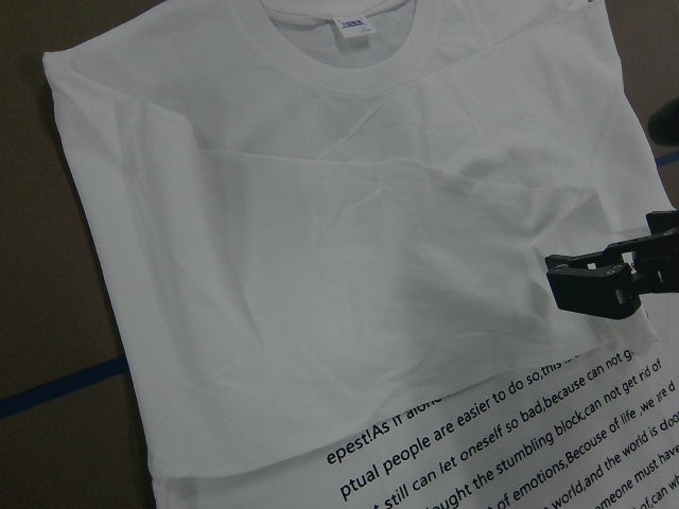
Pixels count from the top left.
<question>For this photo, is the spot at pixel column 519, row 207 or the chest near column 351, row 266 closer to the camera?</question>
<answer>The chest near column 351, row 266, by the look of it.</answer>
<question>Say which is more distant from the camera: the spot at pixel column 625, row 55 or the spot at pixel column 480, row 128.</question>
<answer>That's the spot at pixel column 625, row 55.</answer>
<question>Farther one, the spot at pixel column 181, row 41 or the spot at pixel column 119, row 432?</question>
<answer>The more distant is the spot at pixel column 181, row 41.</answer>
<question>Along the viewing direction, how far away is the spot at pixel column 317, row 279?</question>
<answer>About 0.343 metres.</answer>
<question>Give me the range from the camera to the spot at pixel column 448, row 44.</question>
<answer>I'd estimate 0.430 metres.</answer>
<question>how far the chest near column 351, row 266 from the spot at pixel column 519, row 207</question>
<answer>0.161 metres</answer>
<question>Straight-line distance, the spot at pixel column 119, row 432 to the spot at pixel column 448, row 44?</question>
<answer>I get 0.392 metres.</answer>
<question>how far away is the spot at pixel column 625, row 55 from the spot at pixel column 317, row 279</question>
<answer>The distance is about 0.416 metres.</answer>
